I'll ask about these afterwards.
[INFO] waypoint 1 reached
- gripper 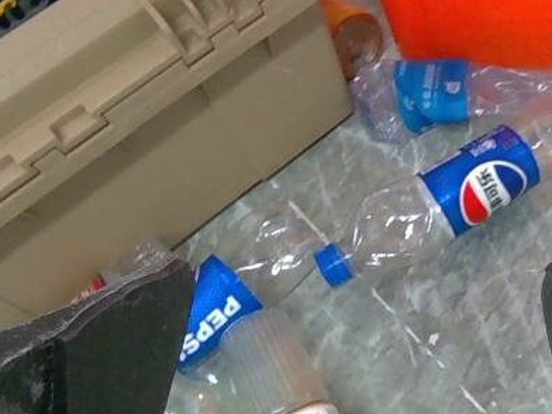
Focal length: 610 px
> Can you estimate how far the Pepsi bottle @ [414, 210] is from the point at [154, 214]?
roughly 20.3 centimetres
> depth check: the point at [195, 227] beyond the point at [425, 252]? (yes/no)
yes
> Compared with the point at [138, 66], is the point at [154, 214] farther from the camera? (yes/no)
yes
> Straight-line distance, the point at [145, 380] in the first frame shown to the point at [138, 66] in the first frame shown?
roughly 28.6 centimetres
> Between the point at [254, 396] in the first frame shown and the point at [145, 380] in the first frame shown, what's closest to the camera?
the point at [145, 380] in the first frame shown
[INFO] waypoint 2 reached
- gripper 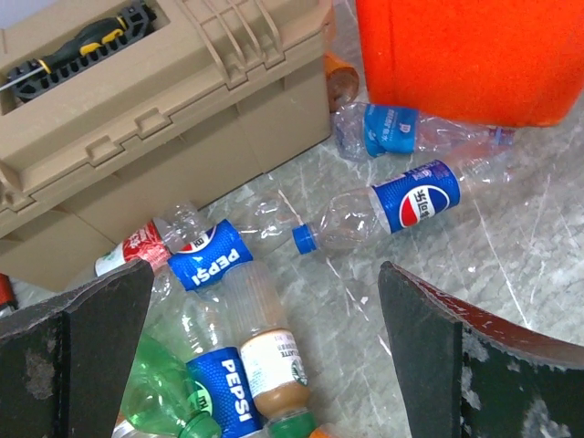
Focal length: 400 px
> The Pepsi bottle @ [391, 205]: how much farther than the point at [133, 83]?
roughly 6.5 centimetres
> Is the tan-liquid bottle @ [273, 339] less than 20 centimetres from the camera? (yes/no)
no
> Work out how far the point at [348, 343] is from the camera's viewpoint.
roughly 39.1 centimetres
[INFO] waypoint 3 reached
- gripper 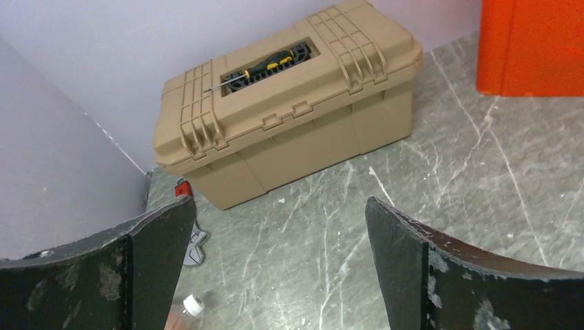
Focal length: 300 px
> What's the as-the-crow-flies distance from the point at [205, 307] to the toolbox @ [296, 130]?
roughly 32.5 centimetres
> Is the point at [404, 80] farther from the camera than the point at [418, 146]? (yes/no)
no
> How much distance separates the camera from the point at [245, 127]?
roughly 44.6 centimetres
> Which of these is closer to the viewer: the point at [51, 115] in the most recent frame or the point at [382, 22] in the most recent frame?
the point at [382, 22] in the most recent frame
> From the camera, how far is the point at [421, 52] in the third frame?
roughly 42.7 centimetres
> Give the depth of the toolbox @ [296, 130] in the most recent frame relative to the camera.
roughly 49.0 centimetres
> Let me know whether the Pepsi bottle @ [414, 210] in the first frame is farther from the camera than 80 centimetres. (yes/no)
no
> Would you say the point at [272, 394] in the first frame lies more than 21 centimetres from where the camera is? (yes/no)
yes
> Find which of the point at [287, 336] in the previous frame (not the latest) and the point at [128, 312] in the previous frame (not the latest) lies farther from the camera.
the point at [287, 336] in the previous frame (not the latest)
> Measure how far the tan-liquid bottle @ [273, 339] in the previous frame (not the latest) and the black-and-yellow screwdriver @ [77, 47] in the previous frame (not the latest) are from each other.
roughly 32.4 centimetres
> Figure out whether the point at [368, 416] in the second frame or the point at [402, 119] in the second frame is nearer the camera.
the point at [368, 416] in the second frame
